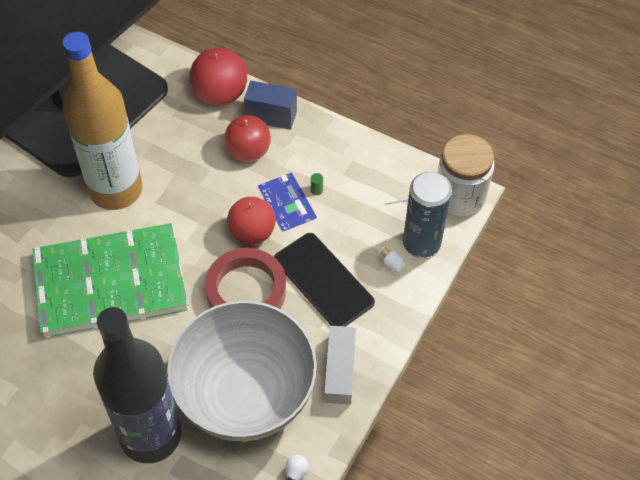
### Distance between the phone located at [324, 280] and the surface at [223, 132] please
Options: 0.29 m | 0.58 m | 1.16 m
0.29 m

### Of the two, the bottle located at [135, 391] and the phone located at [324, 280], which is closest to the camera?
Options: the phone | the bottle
the bottle

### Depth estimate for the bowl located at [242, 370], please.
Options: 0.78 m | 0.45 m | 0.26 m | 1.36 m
1.36 m

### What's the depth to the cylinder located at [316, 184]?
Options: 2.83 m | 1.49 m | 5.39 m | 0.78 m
1.49 m

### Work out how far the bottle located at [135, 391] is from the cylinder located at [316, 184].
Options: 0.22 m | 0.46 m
0.46 m

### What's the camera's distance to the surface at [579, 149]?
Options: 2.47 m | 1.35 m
2.47 m

